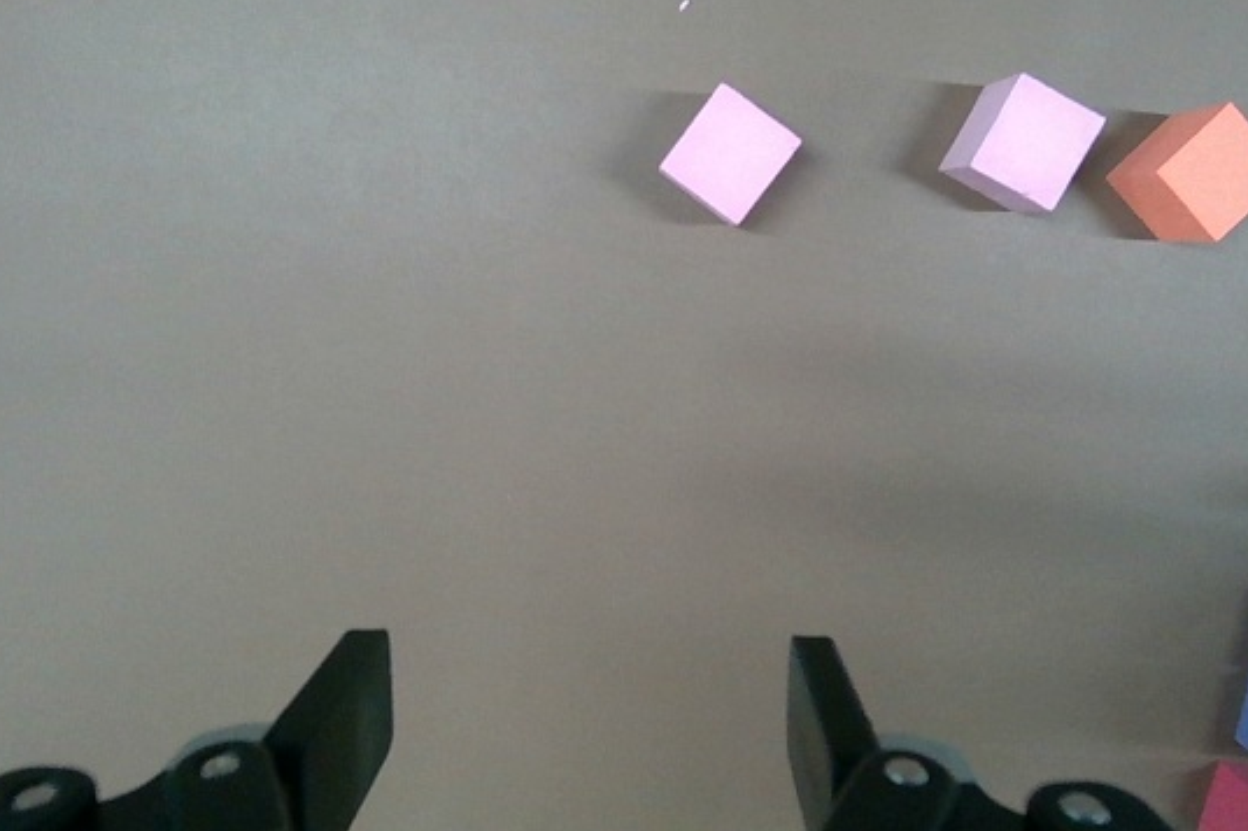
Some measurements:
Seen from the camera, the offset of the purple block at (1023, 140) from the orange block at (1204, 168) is 0.11 m to the left, 0.02 m up and 0.00 m back.
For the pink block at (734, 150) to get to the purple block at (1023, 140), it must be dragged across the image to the right.
